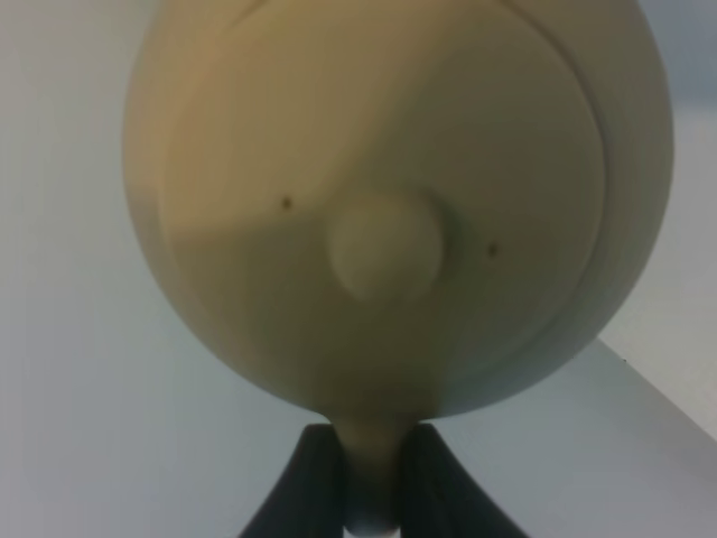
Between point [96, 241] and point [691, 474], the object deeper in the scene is point [691, 474].
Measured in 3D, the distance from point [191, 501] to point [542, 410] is 0.192 m.
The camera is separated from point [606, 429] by 0.370 m.
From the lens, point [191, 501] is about 0.360 m away.
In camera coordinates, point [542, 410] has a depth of 0.365 m.
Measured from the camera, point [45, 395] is 0.329 m away.
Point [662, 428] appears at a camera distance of 0.370 m.
